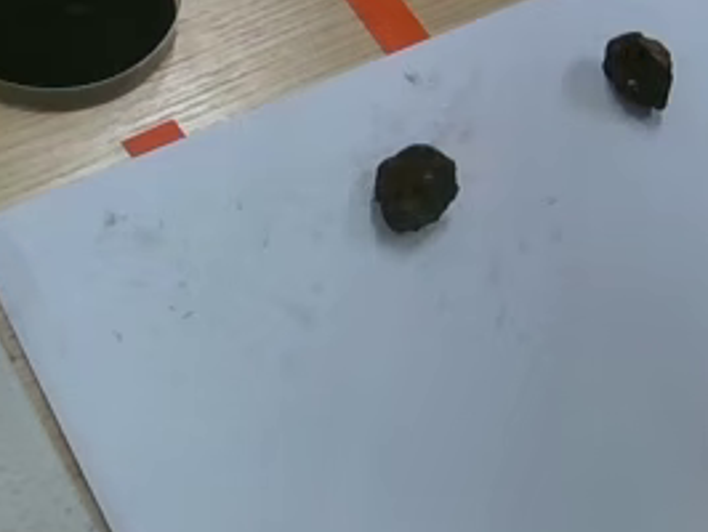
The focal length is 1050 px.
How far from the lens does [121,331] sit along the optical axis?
0.304 meters

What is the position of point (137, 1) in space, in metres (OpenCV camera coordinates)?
(-0.075, -0.092, 0.353)

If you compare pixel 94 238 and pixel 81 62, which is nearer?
pixel 94 238

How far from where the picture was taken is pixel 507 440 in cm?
31.8

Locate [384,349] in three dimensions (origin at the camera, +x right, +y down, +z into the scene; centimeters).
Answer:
(0.8, 2.5, 32.1)

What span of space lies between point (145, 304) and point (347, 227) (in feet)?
0.230

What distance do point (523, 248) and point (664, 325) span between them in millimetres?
50

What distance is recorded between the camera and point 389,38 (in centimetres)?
37.6

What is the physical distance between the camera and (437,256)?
340 mm

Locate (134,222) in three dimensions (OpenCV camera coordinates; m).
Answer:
(-0.068, -0.014, 0.320)

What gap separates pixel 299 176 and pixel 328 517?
0.356 ft

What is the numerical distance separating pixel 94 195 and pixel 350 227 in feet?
0.268

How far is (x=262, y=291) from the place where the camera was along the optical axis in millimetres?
320

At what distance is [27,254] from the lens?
0.308 metres

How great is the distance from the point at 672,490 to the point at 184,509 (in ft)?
0.467

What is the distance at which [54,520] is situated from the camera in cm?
26.5

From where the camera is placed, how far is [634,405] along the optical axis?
0.333 m

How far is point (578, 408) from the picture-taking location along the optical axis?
0.328m

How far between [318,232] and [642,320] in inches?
4.20
